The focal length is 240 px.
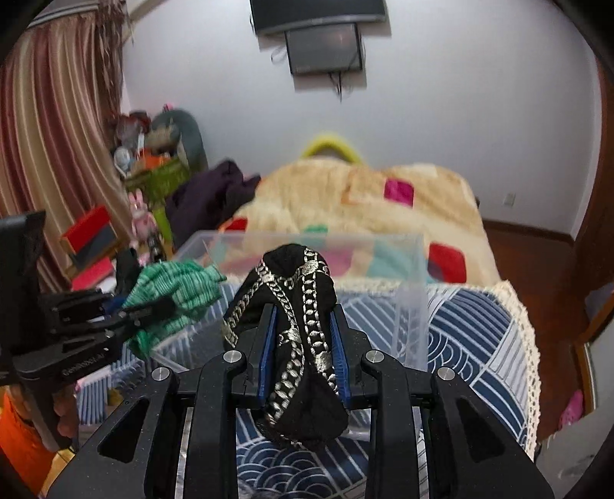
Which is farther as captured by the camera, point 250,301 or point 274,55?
point 274,55

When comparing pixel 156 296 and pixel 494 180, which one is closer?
pixel 156 296

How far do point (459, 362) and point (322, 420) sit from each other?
0.139 meters

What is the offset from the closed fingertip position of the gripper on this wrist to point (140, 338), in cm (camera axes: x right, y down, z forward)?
(-11.5, 2.3, 0.5)

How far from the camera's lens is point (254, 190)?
70.2 cm

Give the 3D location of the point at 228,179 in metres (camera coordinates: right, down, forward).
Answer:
(-0.219, -0.233, 0.682)

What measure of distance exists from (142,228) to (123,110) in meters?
1.452

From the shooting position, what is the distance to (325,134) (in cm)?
128.2

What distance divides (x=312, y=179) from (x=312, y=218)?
0.147 m

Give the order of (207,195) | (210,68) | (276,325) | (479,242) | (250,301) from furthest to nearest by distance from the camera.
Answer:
(210,68) > (207,195) > (479,242) > (250,301) > (276,325)

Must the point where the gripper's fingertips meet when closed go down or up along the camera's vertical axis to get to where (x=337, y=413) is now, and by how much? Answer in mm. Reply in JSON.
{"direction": "down", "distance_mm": 27}

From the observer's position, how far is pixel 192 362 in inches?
8.45

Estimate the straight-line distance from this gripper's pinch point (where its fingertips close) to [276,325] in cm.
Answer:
3.0

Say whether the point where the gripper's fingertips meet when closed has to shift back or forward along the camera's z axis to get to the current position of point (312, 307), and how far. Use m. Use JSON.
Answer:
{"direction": "back", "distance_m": 0.027}

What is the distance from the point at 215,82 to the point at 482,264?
168.1cm

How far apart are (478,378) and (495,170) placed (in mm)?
1553

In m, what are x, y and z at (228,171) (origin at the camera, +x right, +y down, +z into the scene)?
(-0.244, -0.286, 0.755)

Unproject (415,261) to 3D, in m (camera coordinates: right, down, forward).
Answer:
(0.098, 0.005, 0.186)

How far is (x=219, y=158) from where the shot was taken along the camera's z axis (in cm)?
155.9

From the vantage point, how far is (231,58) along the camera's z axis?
1056 millimetres

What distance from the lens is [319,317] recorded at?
9.9 cm

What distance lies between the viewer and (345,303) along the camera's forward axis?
23.5 centimetres

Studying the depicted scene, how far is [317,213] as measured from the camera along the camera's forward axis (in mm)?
594

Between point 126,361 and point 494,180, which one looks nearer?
point 126,361

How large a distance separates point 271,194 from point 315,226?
210 mm

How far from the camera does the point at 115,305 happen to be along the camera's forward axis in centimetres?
15.5

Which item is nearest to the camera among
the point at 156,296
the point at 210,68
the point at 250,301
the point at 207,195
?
the point at 250,301
